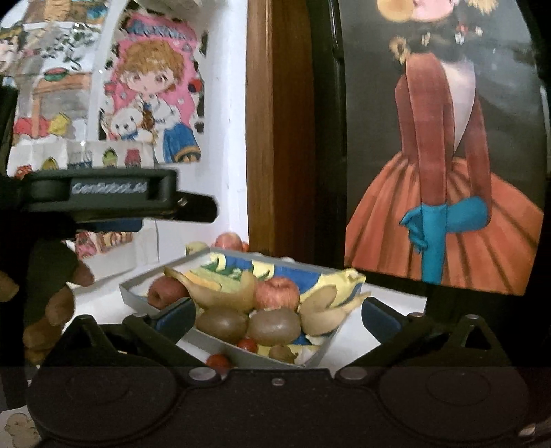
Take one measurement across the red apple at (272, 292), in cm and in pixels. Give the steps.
True span ~ 6.3 cm
Opposite edges: (254, 292), (299, 293)
Span in the image = sqrt((299 - 254)**2 + (293 - 292)**2) = 45 px
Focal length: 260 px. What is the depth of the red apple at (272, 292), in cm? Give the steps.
Depth = focal length * true span / span in the image = 260 * 6.3 / 45 = 36.4 cm
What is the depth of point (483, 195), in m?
0.499
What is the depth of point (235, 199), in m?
0.661
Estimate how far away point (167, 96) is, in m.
0.463
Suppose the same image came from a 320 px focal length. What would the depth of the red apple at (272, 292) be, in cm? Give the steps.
Depth = focal length * true span / span in the image = 320 * 6.3 / 45 = 44.8 cm
